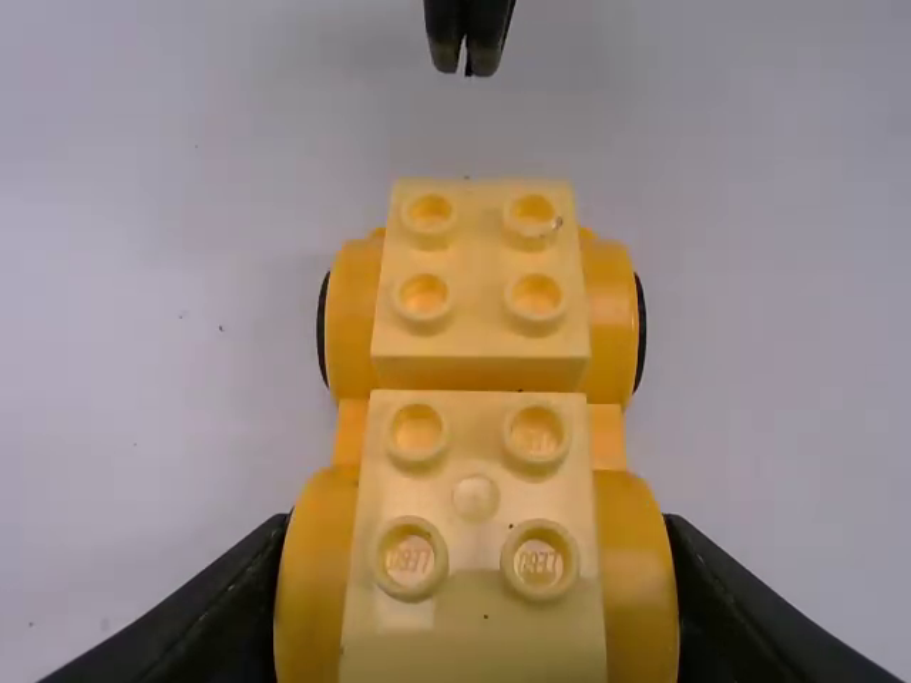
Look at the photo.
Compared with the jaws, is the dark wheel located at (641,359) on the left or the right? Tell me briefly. Looks like right.
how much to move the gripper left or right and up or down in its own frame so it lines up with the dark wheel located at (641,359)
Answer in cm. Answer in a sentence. It's 3.3 cm right and 2.3 cm up.
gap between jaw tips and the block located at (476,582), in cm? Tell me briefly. Estimated at 2.7 cm.
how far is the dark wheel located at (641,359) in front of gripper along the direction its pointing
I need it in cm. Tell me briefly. 2.5 cm.
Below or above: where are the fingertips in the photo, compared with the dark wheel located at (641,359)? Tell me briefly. In the photo, the fingertips are below the dark wheel located at (641,359).
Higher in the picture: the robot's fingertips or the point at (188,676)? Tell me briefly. In the picture, the robot's fingertips appear higher than the point at (188,676).
